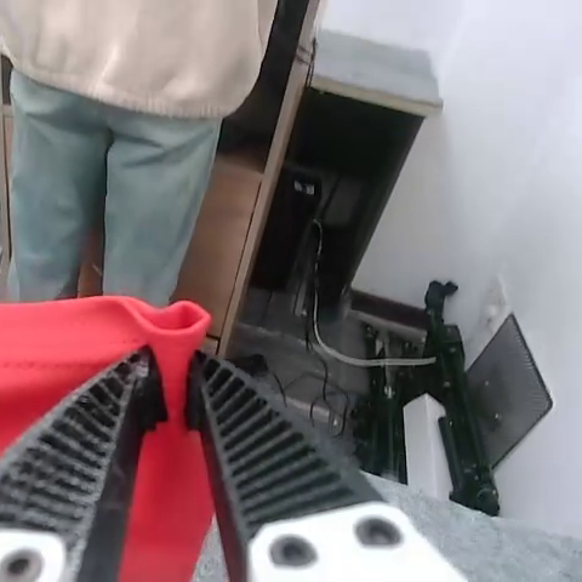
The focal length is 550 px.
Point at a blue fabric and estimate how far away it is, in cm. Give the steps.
Location: (87, 157)
Edges: (11, 184), (193, 229)
Size in pixels = √((193 − 11)² + (229 − 184)²) = 187 px
Physical size ≈ 30.2 cm
Depth = focal length × physical size ÷ size in pixels = 550 × 30.2 ÷ 187 = 88.8 cm
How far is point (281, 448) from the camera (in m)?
0.097
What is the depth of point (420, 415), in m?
1.194
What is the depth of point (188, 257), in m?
1.086
